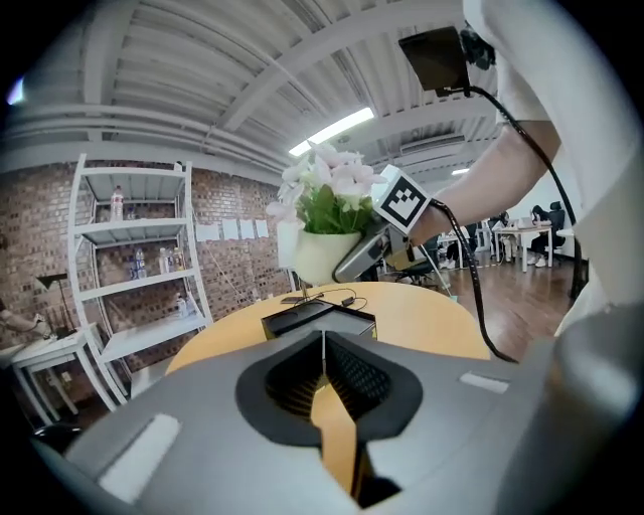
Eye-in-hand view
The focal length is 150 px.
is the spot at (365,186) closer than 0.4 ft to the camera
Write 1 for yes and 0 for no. 0
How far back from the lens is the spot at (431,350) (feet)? Close to 0.8 ft.
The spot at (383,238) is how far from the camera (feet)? Its depth is about 0.6 ft.
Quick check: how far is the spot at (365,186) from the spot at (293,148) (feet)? My estimate is 7.1 ft.
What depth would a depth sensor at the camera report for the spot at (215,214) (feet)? It's about 5.7 ft away.
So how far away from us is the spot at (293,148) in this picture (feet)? Looks like 5.8 ft.
